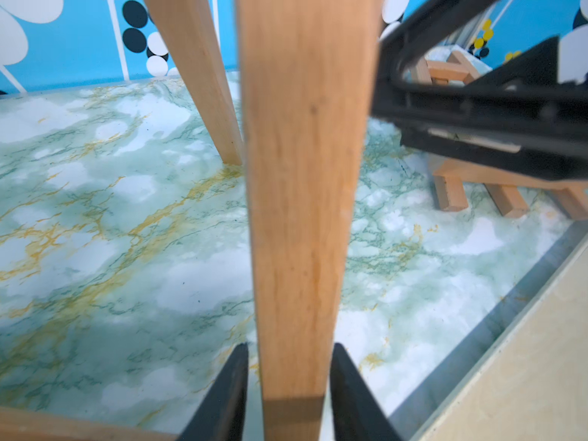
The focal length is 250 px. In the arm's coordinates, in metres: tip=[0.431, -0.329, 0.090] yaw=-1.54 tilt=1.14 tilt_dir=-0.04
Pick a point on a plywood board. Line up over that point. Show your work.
Plywood board: pixel (545, 396)
Going straight down, the gripper lands at: (283, 357)
Offset right in the image ≈ 0.176 m
Offset up in the image ≈ -0.005 m
Image right, in the arm's axes = (cos(yaw), sin(yaw)) = (cos(-1.54), sin(-1.54)) = (0.031, -1.000)
Image up, in the arm's axes = (-sin(yaw), cos(yaw)) = (1.000, 0.031)
Move = offset right * image right + offset up * image up = 0.176 * (0.031, -1.000) + (-0.005) * (1.000, 0.031) = (0.000, -0.176) m
Target = tip + move = (0.431, -0.329) + (0.000, -0.176) = (0.431, -0.505) m
Length of the move = sqrt(0.000^2 + (-0.176)^2) = 0.176 m
Lined up before moving (within 0.02 m)? 0.176 >= 0.02, so no
